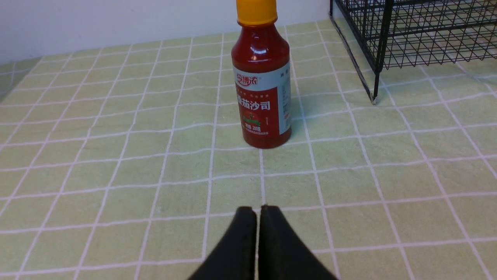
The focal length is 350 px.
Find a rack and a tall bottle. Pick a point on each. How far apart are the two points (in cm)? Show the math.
Rack: at (411, 32), depth ≈ 45.5 cm
Tall bottle: at (261, 49), depth ≈ 28.4 cm
Difference in the image plane ≈ 21.0 cm
Depth difference = 45.5 − 28.4 = 17.1 cm
Total distance = √(difference in the image plane² + depth difference²) = √(21.0² + 17.1²) = 27.1 cm
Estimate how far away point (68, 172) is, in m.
0.35
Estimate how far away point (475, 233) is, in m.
0.26
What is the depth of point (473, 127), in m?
0.34
